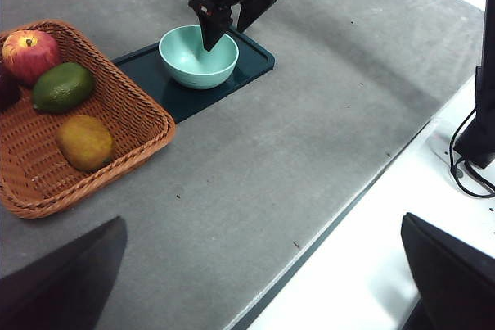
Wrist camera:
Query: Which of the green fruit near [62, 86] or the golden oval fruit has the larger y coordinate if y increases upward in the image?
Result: the green fruit
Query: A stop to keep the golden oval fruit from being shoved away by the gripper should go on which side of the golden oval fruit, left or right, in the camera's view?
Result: left
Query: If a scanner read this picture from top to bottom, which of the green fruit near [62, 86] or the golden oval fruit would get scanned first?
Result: the green fruit
